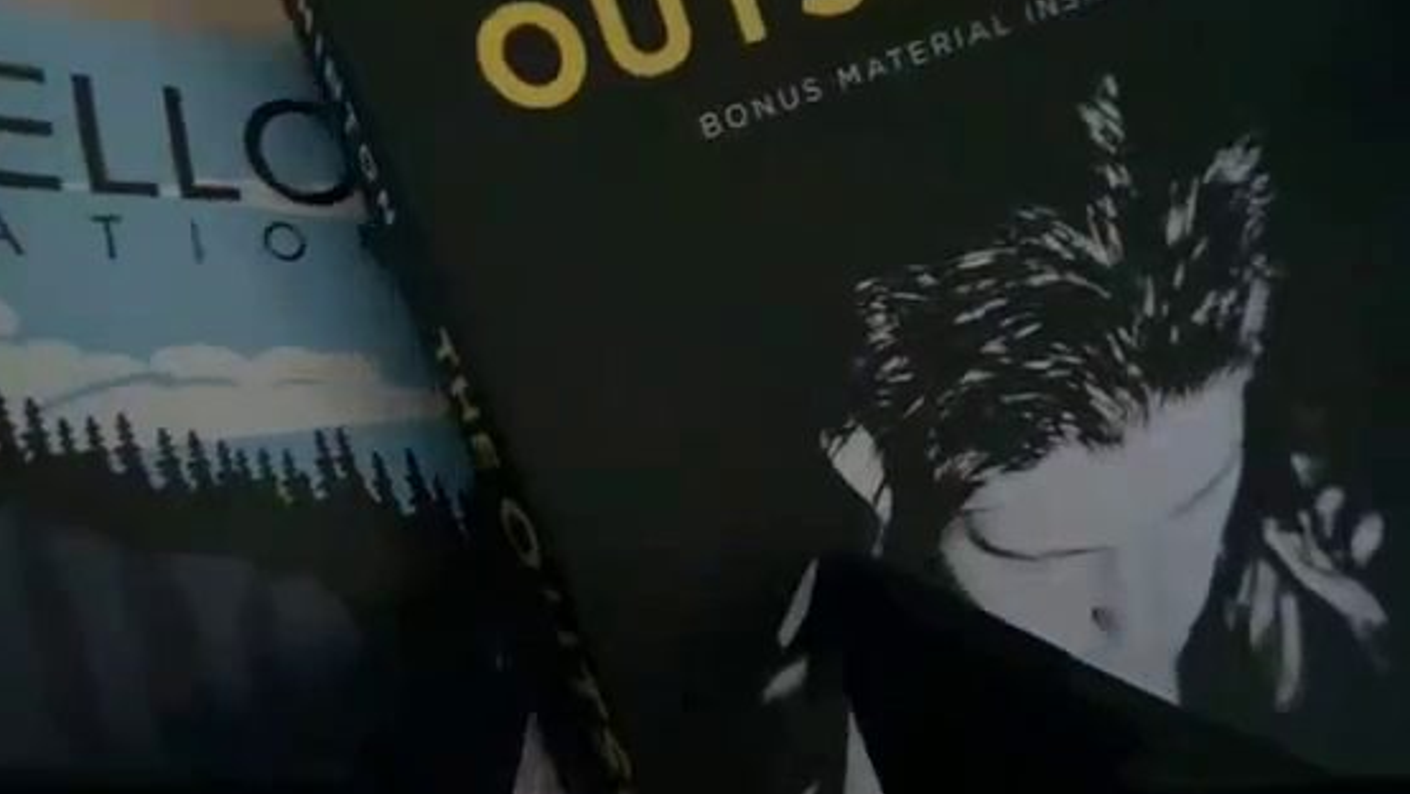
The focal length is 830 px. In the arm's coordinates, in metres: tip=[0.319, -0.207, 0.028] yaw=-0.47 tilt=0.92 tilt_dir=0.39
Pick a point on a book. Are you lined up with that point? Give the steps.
Book: at (899, 268)
Where the gripper would land, going straight down: (680, 589)
Error right in the image: about 0.010 m
Error up in the image: about 0.039 m
Image right, in the arm's axes = (cos(yaw), sin(yaw)) = (cos(-0.47), sin(-0.47)) = (0.892, -0.453)
Image up, in the arm's axes = (-sin(yaw), cos(yaw)) = (0.453, 0.892)
Move = error right * image right + error up * image up = 0.010 * (0.892, -0.453) + 0.039 * (0.453, 0.892) = (0.027, 0.030) m
Goal = tip + move = (0.319, -0.207) + (0.027, 0.030) = (0.346, -0.177) m
Distance to move = sqrt(0.027^2 + 0.030^2) = 0.040 m
Lined up (within 0.02 m)? 0.040 >= 0.02, so no
